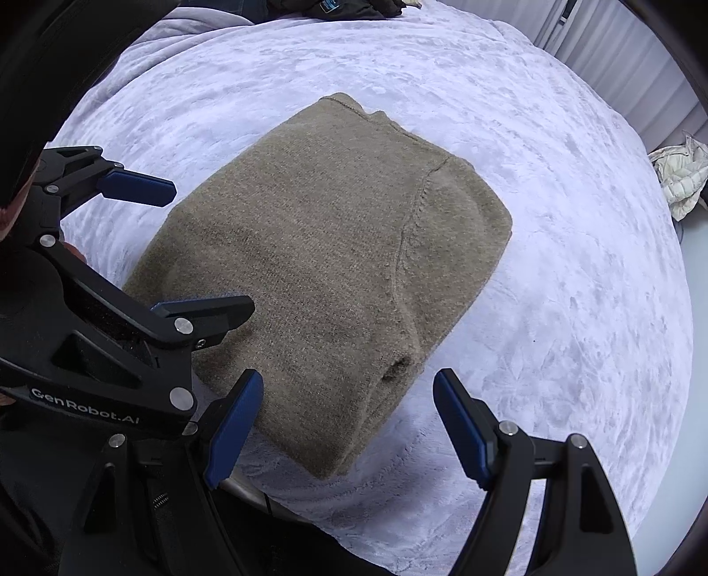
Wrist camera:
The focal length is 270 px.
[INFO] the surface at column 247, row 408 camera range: 9.5 centimeters
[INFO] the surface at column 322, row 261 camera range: 15.4 centimeters
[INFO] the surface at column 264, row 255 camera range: 15.3 centimeters
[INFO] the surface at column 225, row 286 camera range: 14.7 centimeters
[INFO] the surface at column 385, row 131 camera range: 22.6 centimeters
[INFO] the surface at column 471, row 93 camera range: 30.6 centimeters
